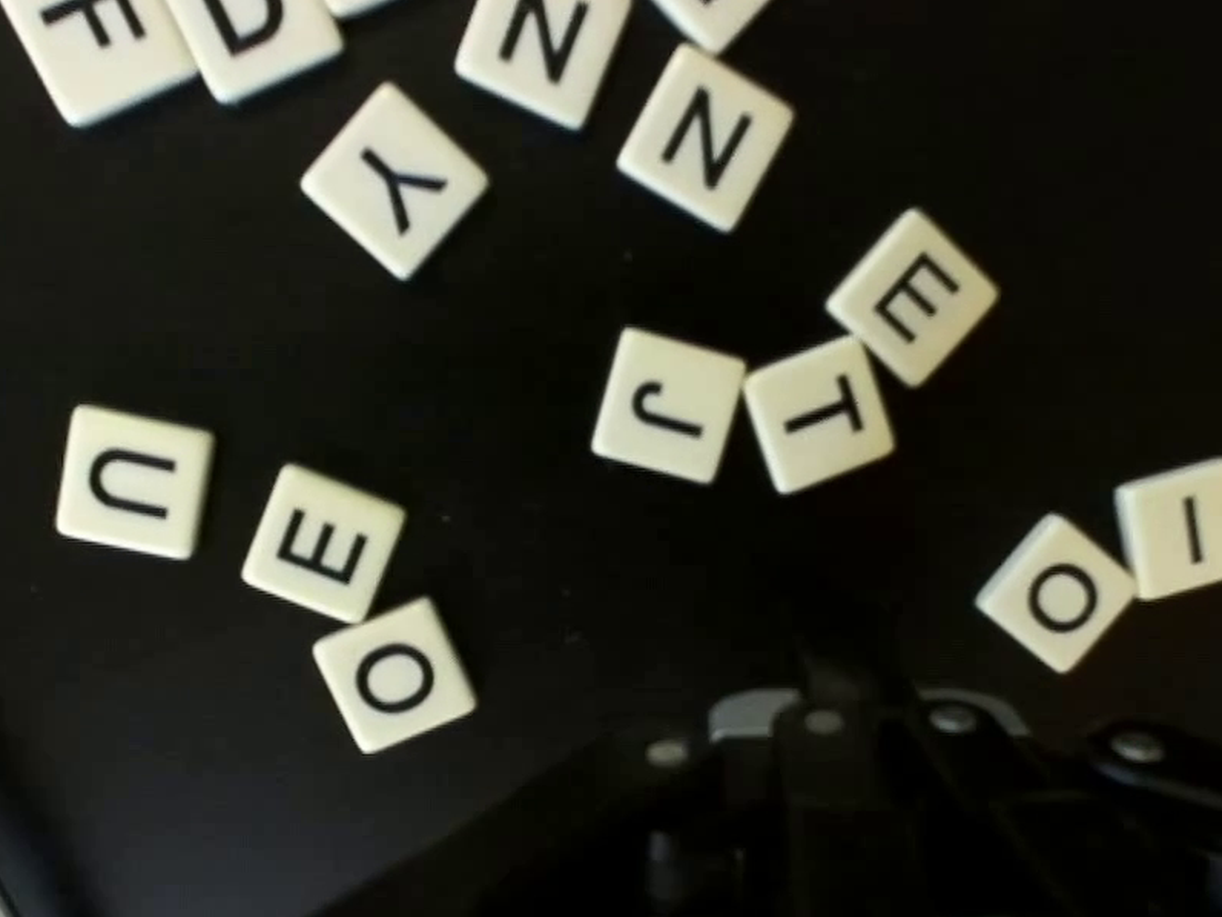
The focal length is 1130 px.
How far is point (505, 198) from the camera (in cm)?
15.7
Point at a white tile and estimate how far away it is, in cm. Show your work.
Pixel: (713, 126)
Endpoints: (670, 200), (741, 76)
Apparent size = √((741 − 670)² + (200 − 76)²) = 143 px
True size ≈ 1.9 cm
Depth = focal length × true size / apparent size = 1130 × 1.9 / 143 = 15.0 cm
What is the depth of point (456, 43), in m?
0.15
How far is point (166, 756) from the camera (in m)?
0.17
